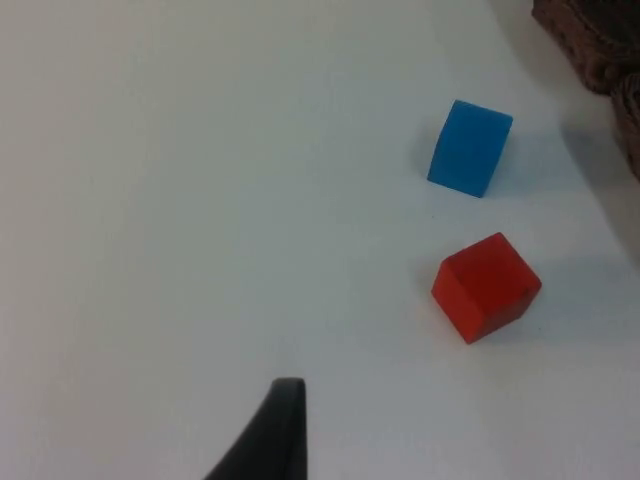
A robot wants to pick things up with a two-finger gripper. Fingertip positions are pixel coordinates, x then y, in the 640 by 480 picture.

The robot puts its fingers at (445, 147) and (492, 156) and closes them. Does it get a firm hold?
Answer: No

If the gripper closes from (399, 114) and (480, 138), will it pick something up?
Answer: No

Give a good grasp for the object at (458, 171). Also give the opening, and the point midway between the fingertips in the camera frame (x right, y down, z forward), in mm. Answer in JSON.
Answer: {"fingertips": [[427, 140], [510, 166]], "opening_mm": 71, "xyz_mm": [119, -81, 509]}

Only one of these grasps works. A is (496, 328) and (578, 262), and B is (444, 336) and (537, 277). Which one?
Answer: B

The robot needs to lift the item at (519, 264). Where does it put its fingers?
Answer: [[457, 247], [494, 352]]

